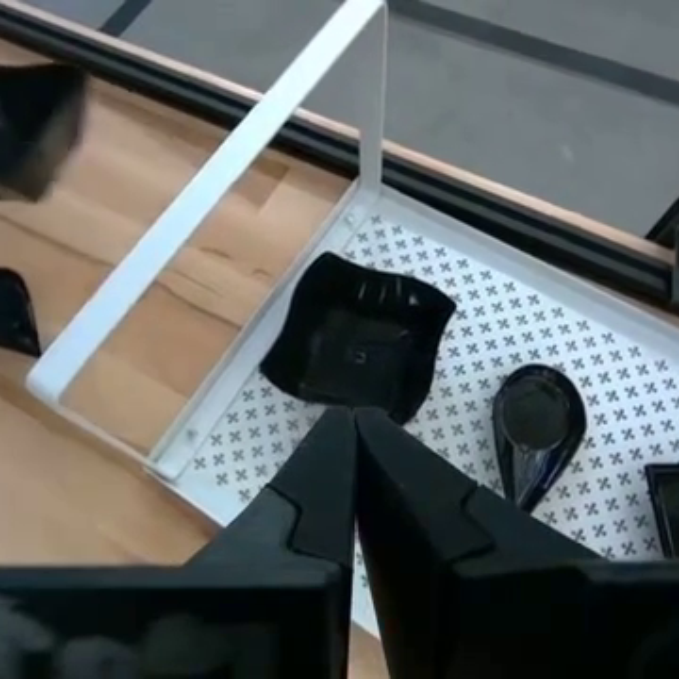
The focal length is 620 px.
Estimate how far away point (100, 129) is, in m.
0.462
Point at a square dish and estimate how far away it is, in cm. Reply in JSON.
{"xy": [355, 340], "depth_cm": 36.8}
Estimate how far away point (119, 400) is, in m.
0.373
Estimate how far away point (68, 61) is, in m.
0.489
